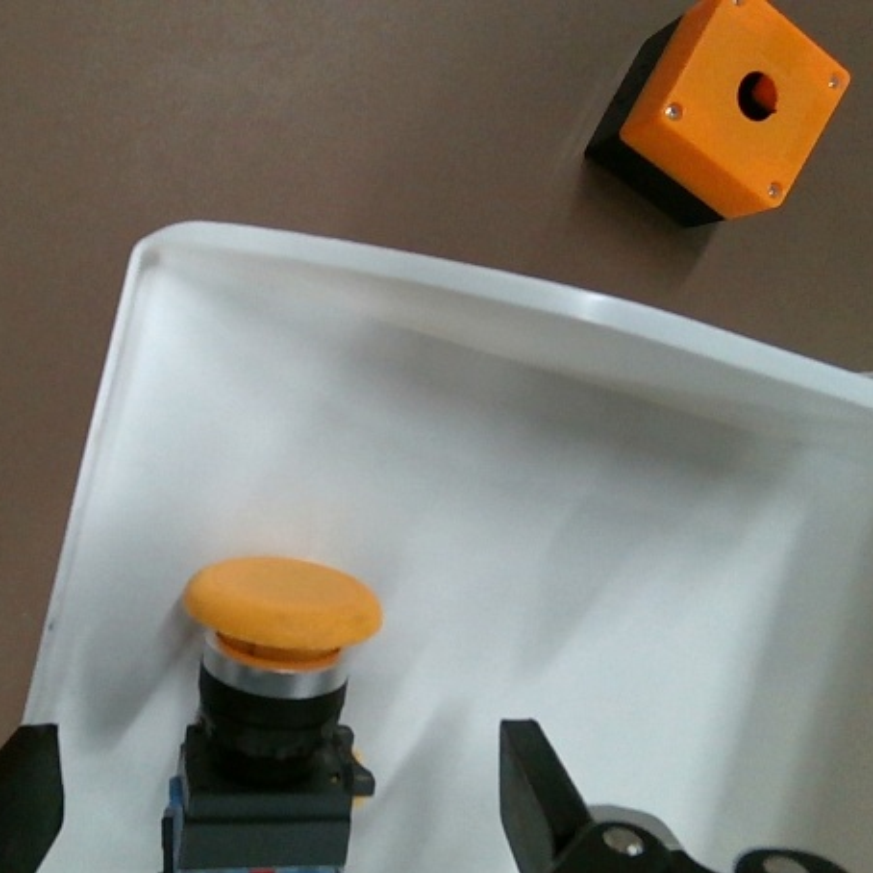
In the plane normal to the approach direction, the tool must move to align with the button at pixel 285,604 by 0 centimetres to the right and 4 centimetres up.
